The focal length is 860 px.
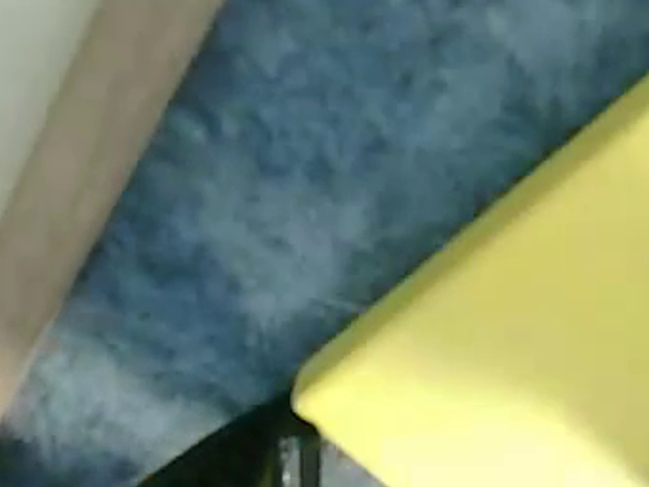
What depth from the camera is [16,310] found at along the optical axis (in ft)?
0.34

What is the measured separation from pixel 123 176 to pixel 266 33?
0.02m

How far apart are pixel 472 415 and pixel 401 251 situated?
0.072ft

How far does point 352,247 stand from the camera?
104mm

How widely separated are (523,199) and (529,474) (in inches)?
1.41

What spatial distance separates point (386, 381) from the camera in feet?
0.34

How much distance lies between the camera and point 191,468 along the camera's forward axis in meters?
0.10

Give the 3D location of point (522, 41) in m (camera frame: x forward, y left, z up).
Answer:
(0.091, -0.021, 0.022)

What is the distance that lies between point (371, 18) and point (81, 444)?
0.07 m

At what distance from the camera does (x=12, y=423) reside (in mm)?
121

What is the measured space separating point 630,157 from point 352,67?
0.03 meters

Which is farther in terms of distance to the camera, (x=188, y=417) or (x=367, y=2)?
(x=188, y=417)

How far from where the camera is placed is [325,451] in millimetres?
119

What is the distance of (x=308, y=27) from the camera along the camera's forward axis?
93 millimetres

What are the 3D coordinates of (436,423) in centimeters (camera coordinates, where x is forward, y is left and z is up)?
(10.5, -1.4, -2.2)

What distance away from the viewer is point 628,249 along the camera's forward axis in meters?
0.09

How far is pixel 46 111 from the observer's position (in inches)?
3.85

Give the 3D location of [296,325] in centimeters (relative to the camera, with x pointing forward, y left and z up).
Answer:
(11.0, 0.4, -1.1)

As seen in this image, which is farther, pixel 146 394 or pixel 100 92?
pixel 146 394

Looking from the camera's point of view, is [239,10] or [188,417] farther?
[188,417]
